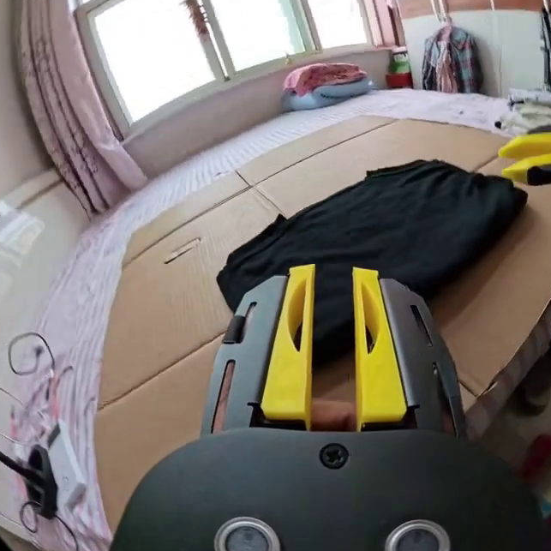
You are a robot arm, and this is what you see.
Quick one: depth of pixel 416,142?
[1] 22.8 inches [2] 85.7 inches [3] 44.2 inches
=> 3
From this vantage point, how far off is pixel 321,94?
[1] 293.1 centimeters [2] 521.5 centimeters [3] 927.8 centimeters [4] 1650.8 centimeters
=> 1
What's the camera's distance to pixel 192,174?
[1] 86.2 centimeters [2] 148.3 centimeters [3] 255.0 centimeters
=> 3
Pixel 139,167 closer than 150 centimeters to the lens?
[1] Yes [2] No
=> 2
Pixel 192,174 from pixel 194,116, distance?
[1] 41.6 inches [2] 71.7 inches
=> 2
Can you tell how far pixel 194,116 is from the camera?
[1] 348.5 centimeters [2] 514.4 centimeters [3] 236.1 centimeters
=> 1
